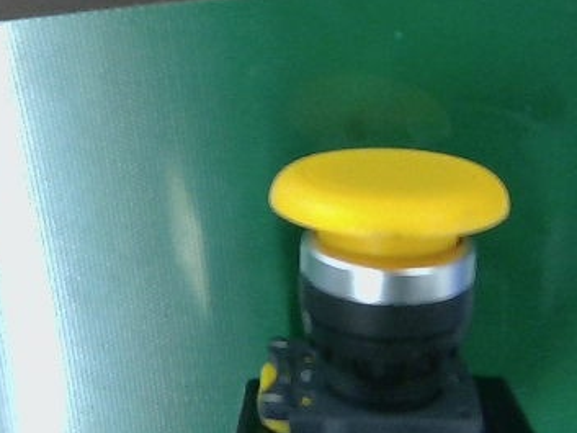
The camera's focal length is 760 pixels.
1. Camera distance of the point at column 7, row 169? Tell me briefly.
The point at column 7, row 169 sits about 16.3 centimeters away.
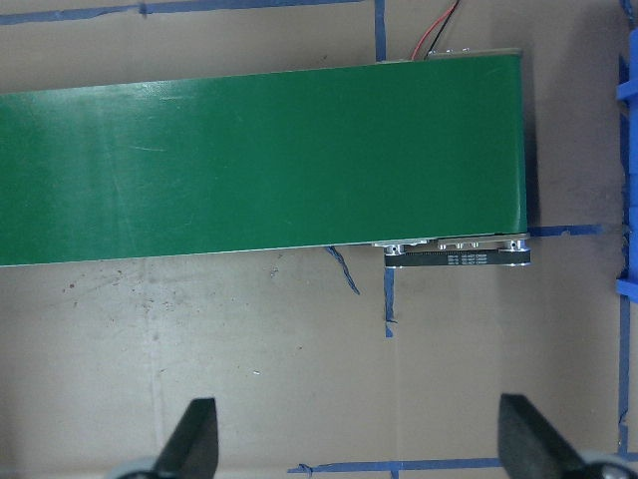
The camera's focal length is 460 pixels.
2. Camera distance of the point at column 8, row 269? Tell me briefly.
The point at column 8, row 269 sits about 48.7 centimeters away.
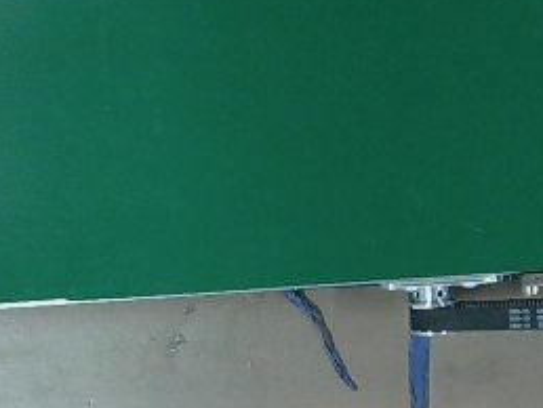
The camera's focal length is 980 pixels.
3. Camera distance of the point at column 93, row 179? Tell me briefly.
The point at column 93, row 179 sits about 40.4 centimeters away.
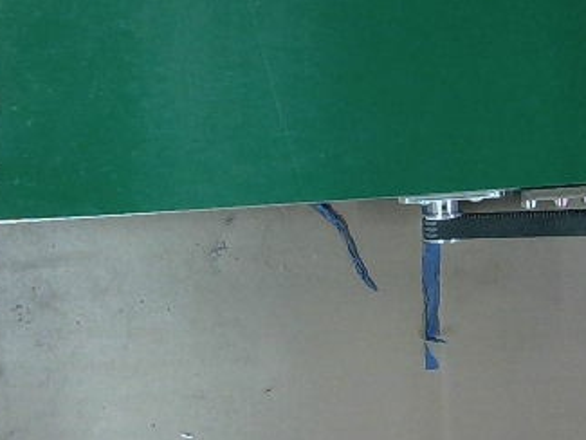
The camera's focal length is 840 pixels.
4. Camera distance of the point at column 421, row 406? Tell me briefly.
The point at column 421, row 406 sits about 47.6 centimeters away.
